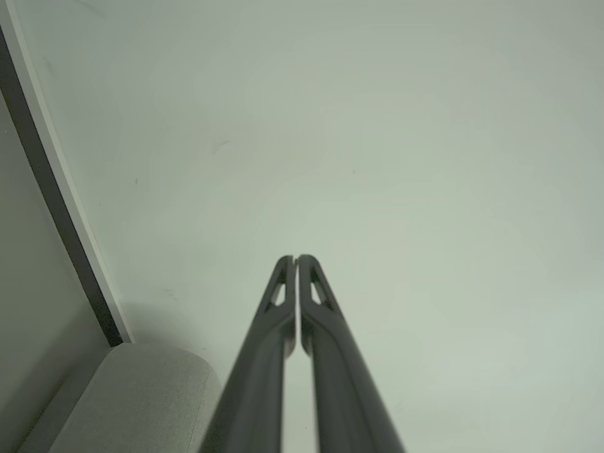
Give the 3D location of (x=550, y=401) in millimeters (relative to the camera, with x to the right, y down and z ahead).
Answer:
(792, 556, 942)

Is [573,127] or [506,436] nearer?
[573,127]

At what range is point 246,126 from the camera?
0.529 meters

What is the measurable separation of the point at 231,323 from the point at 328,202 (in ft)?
1.327

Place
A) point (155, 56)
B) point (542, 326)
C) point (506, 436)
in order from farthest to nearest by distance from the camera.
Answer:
point (506, 436) → point (542, 326) → point (155, 56)

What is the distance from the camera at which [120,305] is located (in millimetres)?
730

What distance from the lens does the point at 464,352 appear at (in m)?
0.822

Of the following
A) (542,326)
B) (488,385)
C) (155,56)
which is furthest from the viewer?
(488,385)

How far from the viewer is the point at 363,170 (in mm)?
573

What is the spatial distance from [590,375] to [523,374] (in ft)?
0.726

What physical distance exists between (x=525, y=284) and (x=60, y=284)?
3.407 ft

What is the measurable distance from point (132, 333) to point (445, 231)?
810 millimetres

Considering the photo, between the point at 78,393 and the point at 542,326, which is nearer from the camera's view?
the point at 78,393

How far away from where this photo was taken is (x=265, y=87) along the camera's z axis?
50.0 centimetres

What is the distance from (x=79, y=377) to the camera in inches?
22.84

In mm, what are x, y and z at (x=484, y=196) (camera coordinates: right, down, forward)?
(352, -57, 602)

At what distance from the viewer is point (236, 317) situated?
752mm

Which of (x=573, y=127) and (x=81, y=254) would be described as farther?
(x=81, y=254)

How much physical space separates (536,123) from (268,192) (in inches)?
19.01

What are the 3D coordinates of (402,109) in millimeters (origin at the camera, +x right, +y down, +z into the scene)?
(168, -195, 523)

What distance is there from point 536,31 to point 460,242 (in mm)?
378

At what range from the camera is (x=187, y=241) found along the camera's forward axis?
2.100 feet

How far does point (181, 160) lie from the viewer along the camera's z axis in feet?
1.817
